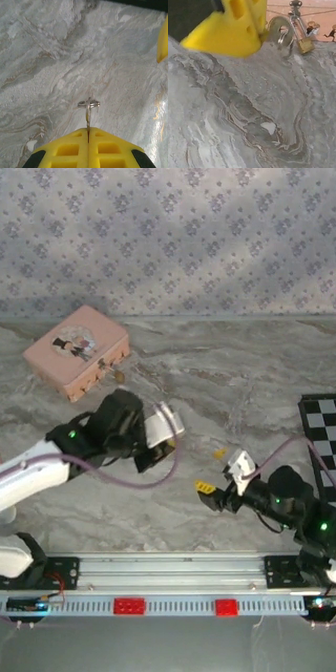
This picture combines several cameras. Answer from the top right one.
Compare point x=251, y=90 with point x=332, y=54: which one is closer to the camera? point x=251, y=90
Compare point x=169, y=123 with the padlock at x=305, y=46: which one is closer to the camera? point x=169, y=123
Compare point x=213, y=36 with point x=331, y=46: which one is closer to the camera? point x=213, y=36
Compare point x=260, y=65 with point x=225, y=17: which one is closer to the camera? point x=225, y=17
